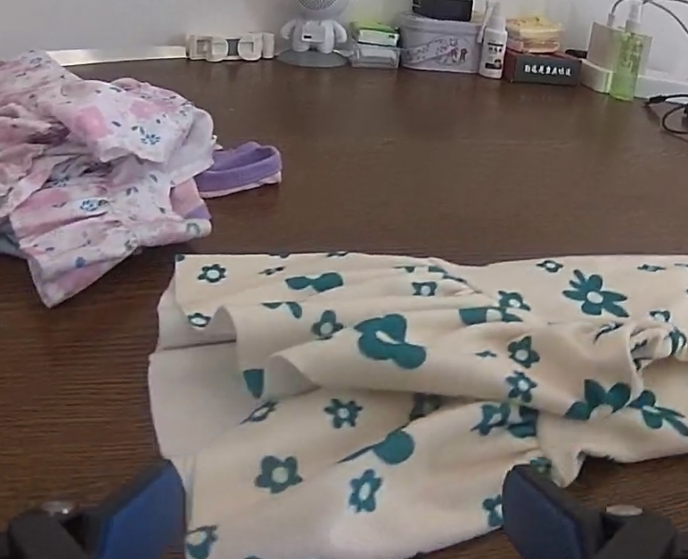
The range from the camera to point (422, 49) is 759 mm.
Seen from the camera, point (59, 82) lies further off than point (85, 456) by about 207 mm.
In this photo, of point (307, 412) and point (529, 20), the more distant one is point (529, 20).
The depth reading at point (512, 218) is 405 mm.
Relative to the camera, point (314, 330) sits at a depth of 229 mm.
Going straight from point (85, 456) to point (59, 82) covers 306 mm.
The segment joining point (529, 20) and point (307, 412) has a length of 760 mm.
